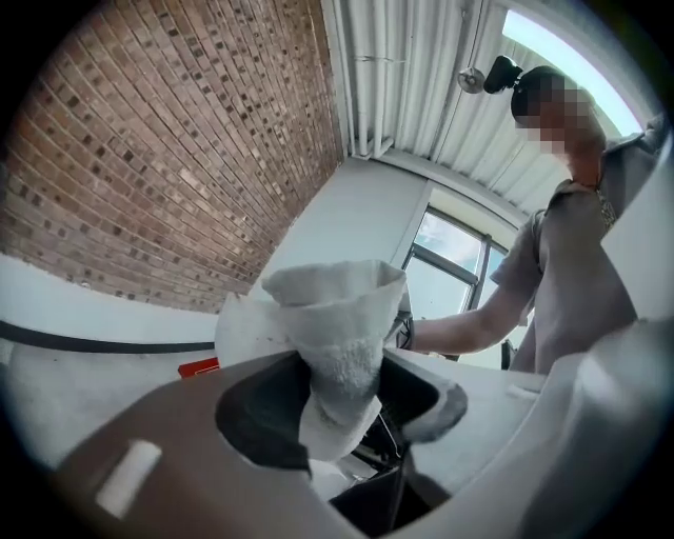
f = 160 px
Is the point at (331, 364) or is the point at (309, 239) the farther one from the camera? point at (309, 239)
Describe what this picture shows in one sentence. A fisheye view shows a white cloth held up close to the camera by a gripper, with a person in a grey short-sleeved shirt to the right, a brick wall to the left and a white ribbed ceiling above.
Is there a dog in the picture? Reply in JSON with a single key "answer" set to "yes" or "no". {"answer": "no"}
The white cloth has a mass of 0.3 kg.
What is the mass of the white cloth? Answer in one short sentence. The white cloth has a mass of 0.3 kg.
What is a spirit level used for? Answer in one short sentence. A spirit level is used to check whether a surface is perfectly horizontal or vertical.
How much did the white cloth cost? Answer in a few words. Can't tell from the photo.
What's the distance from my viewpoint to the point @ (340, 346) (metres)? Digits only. 0.07
